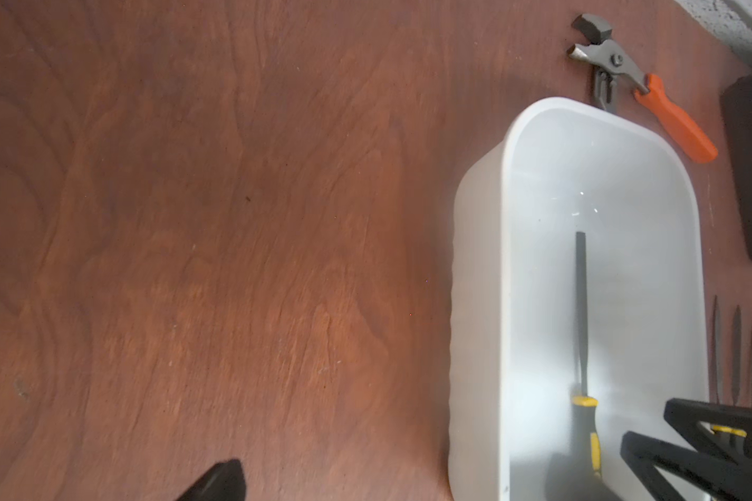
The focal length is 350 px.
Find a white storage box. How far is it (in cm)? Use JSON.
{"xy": [582, 171], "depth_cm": 26.3}
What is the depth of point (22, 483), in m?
0.143
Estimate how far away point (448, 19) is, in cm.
25.5
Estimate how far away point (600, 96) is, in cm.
31.0
